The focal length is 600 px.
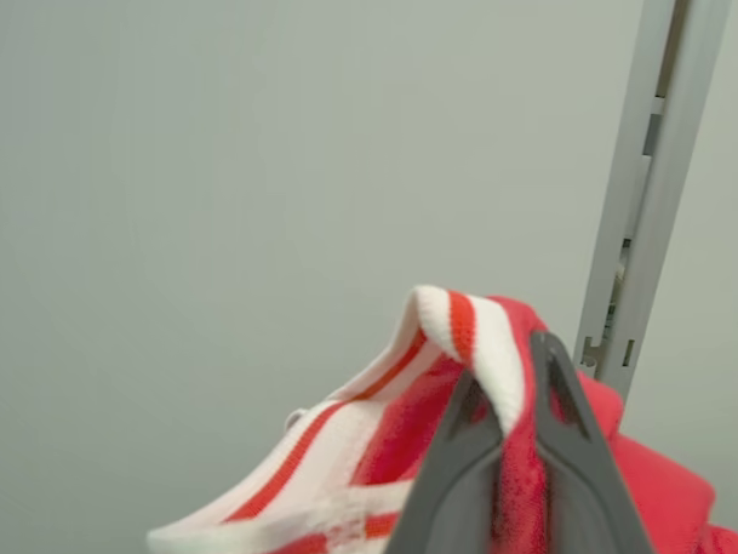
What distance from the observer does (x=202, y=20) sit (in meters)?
0.54

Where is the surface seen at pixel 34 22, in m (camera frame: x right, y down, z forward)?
(-0.263, -0.203, 0.542)

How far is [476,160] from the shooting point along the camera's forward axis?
1.852 ft

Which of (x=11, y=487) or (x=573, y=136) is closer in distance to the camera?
(x=573, y=136)

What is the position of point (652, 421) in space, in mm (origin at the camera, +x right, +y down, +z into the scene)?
(343, 176, 661)

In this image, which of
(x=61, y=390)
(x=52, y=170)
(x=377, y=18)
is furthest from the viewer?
(x=61, y=390)

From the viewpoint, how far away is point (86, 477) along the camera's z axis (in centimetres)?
68.1

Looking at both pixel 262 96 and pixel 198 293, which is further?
pixel 198 293

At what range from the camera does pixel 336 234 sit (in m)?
0.59

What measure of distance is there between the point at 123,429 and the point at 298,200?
0.31m

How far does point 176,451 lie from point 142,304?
168 millimetres

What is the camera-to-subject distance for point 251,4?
0.53 metres

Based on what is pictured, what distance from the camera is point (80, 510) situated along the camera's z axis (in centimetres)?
69.5

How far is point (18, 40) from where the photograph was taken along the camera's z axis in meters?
0.55

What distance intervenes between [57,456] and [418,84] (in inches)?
20.85

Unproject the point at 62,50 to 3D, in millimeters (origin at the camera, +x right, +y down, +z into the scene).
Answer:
(-245, -184, 548)

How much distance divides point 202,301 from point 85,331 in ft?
0.38

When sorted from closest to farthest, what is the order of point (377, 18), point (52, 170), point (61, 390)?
point (377, 18)
point (52, 170)
point (61, 390)

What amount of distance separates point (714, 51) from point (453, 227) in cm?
30.4

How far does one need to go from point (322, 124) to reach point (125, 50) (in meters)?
0.17

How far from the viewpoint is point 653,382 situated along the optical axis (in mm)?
643

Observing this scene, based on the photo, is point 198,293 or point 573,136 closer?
point 573,136

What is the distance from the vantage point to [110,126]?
56.6cm
